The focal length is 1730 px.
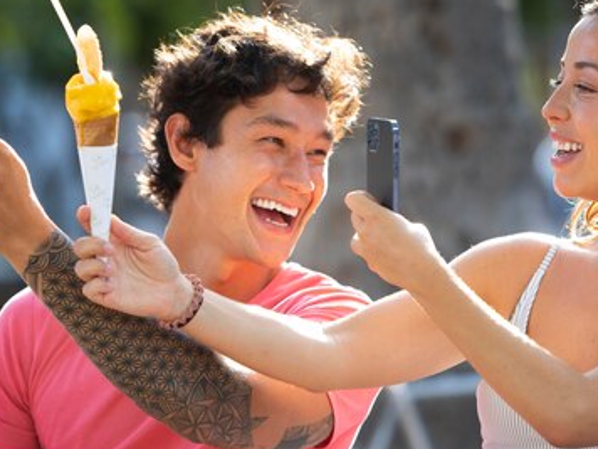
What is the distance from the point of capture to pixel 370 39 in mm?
6892

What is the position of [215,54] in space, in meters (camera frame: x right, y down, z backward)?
(-0.15, -0.30, -3.11)

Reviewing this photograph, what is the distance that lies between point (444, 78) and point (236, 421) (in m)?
4.25

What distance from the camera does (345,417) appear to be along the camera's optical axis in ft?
9.79

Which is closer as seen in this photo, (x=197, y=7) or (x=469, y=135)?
(x=469, y=135)

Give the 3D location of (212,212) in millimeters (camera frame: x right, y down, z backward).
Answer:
(-154, -21, -3087)

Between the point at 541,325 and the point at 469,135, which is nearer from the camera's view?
the point at 541,325

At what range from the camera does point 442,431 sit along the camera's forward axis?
17.5 feet

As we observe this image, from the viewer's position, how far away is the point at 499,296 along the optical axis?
2864 millimetres

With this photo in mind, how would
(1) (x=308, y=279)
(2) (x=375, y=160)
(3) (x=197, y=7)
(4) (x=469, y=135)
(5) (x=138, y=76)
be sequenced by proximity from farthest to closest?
1. (5) (x=138, y=76)
2. (3) (x=197, y=7)
3. (4) (x=469, y=135)
4. (1) (x=308, y=279)
5. (2) (x=375, y=160)

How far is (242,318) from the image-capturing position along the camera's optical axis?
9.08 ft

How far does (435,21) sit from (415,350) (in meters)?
4.19

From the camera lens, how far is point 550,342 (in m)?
2.80

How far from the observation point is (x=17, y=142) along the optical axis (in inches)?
901

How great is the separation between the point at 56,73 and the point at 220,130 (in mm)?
19125

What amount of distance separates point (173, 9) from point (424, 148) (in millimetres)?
9763

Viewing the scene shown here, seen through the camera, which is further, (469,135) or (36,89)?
(36,89)

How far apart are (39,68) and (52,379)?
19.4 meters

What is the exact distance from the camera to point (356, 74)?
3.22m

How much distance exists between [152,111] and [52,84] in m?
19.2

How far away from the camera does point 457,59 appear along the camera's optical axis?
22.6ft

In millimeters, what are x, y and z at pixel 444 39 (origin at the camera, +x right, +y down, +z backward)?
(577, -734, -6899)

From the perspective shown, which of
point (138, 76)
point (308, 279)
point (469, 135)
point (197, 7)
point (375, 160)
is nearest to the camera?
point (375, 160)
